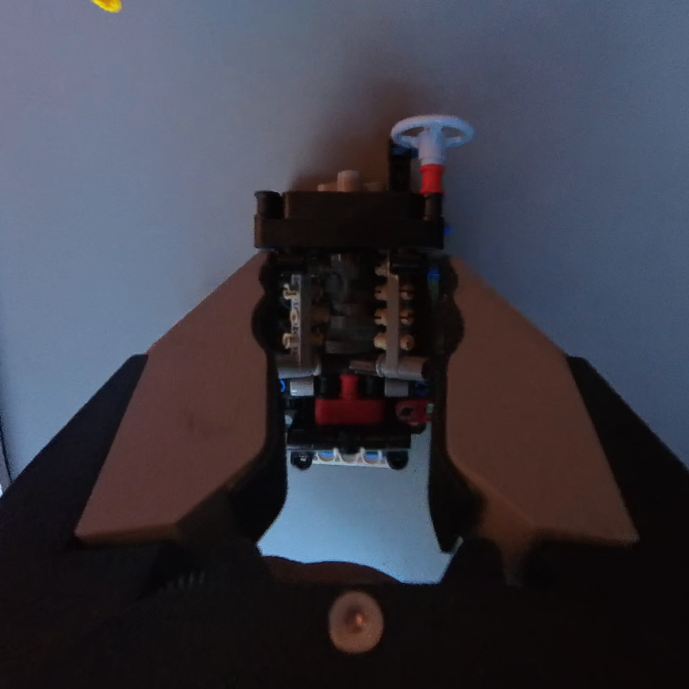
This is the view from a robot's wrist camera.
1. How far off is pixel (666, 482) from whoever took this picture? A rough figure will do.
About 7 cm.
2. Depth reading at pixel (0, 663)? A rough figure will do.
About 6 cm.
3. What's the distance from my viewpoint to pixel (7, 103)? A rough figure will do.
About 17 cm.
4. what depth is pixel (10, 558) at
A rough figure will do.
About 6 cm.
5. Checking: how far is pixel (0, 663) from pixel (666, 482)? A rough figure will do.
About 9 cm.
